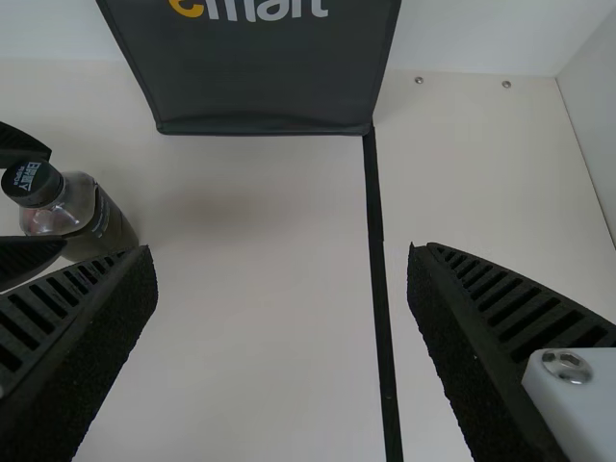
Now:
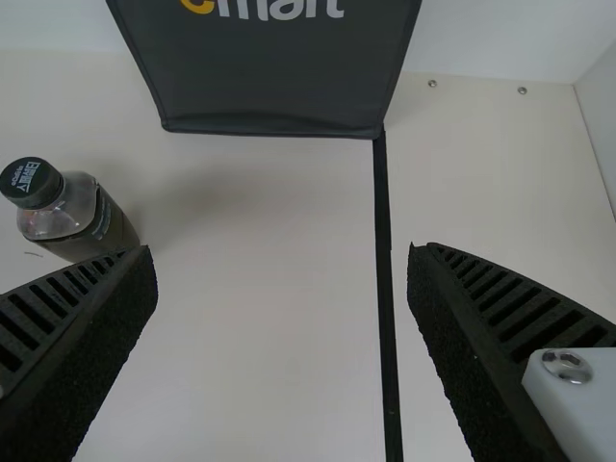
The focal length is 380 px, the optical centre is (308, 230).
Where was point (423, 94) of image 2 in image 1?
[410, 91]
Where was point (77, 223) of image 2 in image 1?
[77, 221]
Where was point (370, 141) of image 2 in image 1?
[359, 138]
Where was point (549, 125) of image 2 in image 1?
[533, 117]
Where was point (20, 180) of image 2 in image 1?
[22, 180]
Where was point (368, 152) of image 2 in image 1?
[358, 148]
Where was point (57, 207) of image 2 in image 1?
[57, 206]
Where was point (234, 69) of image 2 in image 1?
[225, 71]
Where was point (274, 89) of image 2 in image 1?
[265, 88]
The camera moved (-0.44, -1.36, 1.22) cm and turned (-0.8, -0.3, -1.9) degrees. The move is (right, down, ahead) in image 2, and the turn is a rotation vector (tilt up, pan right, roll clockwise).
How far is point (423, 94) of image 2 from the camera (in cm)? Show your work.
In image 1: (410, 91)
Lens distortion: small
Corrected for the turn = (410, 91) rotated by (0.8, 0.3, 1.9) degrees = (417, 88)
Parallax in x = 417 − 423 = -6 px, too small to triangulate
Depth ≈ 55.9 cm
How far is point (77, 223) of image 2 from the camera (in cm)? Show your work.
In image 1: (77, 221)
Lens distortion: small
Corrected for the turn = (77, 221) rotated by (0.8, 0.3, 1.9) degrees = (80, 208)
Parallax in y = 208 − 223 = -15 px
Pixels from centre = 208 − 230 = -22 px
Depth = (focal length × move down − pixels from centre × move ahead) / parallax = (380 × (-1.36) − (-22) × 1.22) / (-15) = (-516.8 − (-26.84)) / (-15) = -489.96 / (-15) = 32.7 cm
